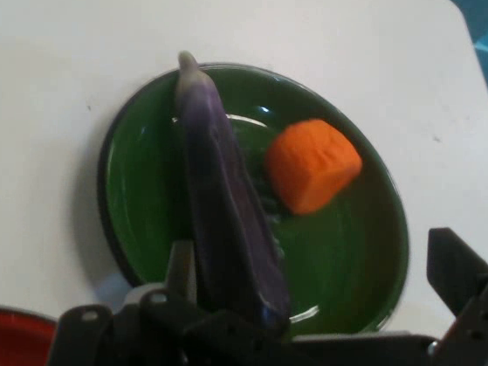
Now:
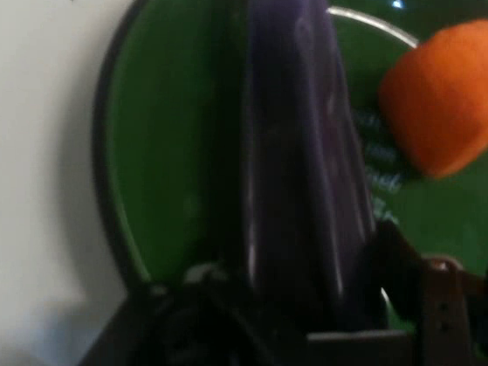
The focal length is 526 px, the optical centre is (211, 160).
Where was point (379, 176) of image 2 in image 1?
[266, 215]
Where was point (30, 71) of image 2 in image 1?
[58, 152]
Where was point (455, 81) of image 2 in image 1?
[297, 153]
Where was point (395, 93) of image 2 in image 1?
[270, 163]
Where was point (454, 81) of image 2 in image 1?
[297, 153]
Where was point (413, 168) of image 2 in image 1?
[287, 208]
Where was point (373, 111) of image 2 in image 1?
[261, 175]
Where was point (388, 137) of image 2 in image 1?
[271, 190]
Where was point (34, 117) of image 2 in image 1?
[61, 177]
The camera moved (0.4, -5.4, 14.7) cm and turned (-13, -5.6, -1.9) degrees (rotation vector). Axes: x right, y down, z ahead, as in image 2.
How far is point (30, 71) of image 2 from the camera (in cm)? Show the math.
In image 1: (58, 152)
Lens distortion: small
With the camera's turn undone = (58, 152) rotated by (13, 5.6, 1.9) degrees = (111, 27)
Parallax in x = 111 - 30 = 81 px
Pixels from centre = 111 - 211 = -100 px
Depth = (focal length · move right - pixels from centre · move ahead) / parallax = (526 · 0.4 - (-100) · 14.7) / 81 = (210.4 - (-1470)) / 81 = 1680.4 / 81 = 20.7 cm
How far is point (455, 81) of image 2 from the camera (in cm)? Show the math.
In image 1: (297, 153)
Lens distortion: small
With the camera's turn undone = (297, 153) rotated by (13, 5.6, 1.9) degrees = (357, 34)
Parallax in x = 357 - 455 = -98 px
Pixels from centre = 357 - 211 = 146 px
Depth = (focal length · move right - pixels from centre · move ahead) / parallax = (526 · 0.4 - 146 · 14.7) / (-98) = (210.4 - 2146.2) / (-98) = -1935.8 / (-98) = 19.8 cm
